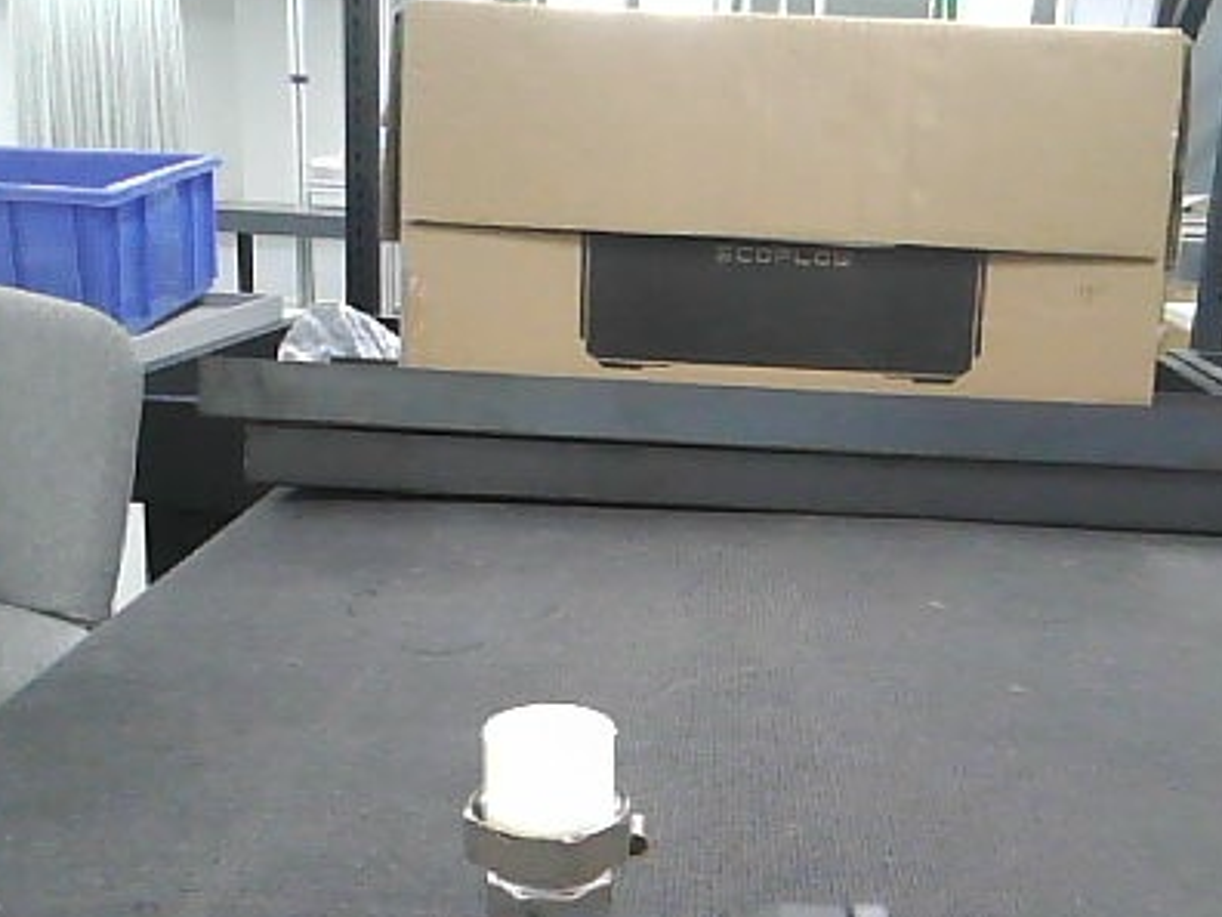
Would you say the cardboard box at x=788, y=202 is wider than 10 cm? Yes
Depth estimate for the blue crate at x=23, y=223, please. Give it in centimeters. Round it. About 143 cm.
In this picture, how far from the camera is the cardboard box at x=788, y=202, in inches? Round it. The camera is 35 in from the cardboard box at x=788, y=202.
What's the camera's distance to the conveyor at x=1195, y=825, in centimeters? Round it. Maybe 53 cm.
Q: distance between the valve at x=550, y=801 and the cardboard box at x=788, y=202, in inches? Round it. 23 in or so.
